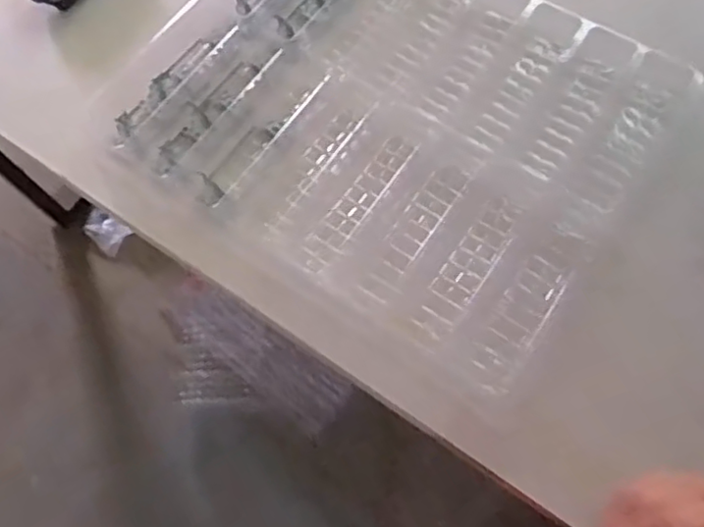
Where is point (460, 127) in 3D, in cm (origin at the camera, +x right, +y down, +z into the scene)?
(9.3, -11.7, 54.5)

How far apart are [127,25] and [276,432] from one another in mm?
740

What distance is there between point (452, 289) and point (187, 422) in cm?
83.2

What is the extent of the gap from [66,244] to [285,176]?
977mm

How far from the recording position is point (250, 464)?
1.15m

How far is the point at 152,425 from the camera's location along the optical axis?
1.22 metres

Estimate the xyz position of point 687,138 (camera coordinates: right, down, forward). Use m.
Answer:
(0.270, -0.100, 0.505)

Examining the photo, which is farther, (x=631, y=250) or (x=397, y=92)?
(x=397, y=92)

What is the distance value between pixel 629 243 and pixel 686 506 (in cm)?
19.1

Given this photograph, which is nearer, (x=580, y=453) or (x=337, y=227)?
(x=580, y=453)

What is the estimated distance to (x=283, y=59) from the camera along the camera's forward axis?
1.911 ft

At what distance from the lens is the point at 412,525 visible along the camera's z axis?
1076mm

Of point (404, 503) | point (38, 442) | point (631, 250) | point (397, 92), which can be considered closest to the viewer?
point (631, 250)

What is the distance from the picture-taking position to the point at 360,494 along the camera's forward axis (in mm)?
1106

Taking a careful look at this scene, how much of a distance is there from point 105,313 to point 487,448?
40.20 inches

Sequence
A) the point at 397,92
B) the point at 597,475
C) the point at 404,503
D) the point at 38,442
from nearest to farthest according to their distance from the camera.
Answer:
the point at 597,475, the point at 397,92, the point at 404,503, the point at 38,442

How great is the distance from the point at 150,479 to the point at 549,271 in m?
0.95

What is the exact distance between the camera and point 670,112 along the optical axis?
51.8cm

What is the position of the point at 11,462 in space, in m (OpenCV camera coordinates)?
(-0.619, 0.361, 1.242)

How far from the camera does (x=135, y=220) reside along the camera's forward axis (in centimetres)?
54.0

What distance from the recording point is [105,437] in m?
1.24

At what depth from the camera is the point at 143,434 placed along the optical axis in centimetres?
121.9

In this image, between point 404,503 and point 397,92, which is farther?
point 404,503
